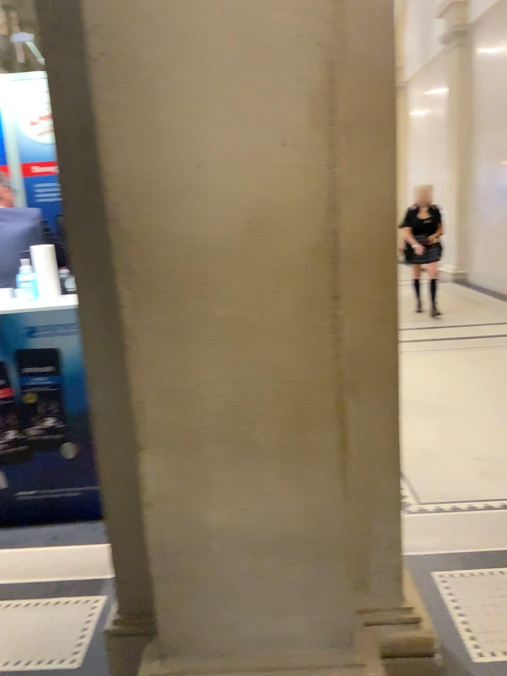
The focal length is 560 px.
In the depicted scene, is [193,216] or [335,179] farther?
[335,179]

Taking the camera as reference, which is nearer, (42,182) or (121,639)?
(121,639)

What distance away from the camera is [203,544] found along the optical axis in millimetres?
1495

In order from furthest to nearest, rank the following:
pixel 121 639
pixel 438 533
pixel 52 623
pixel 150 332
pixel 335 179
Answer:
pixel 438 533, pixel 52 623, pixel 121 639, pixel 335 179, pixel 150 332

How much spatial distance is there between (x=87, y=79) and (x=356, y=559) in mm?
1569

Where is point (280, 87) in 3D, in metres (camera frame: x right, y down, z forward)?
(0.06, -0.55, 1.25)

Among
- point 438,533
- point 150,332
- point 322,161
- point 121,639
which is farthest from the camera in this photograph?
point 438,533

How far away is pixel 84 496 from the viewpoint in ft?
9.37

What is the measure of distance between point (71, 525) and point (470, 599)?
1.86 meters

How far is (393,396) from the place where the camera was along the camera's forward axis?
1643mm

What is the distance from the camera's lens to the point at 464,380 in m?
4.72

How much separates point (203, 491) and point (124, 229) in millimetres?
689

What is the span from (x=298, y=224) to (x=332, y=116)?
0.35m

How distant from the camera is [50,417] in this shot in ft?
9.12

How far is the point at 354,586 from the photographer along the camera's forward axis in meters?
1.74

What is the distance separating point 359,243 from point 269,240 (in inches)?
12.9

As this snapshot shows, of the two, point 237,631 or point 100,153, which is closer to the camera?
point 100,153

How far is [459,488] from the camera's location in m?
2.92

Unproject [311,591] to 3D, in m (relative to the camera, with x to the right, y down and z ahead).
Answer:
(0.15, 0.69, 1.53)

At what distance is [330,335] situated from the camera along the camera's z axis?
138 centimetres

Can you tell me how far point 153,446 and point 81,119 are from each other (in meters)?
0.87

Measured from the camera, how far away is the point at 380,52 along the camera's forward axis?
1.43 m

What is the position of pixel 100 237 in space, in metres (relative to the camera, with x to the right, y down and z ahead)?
(-0.42, -0.27, 1.54)
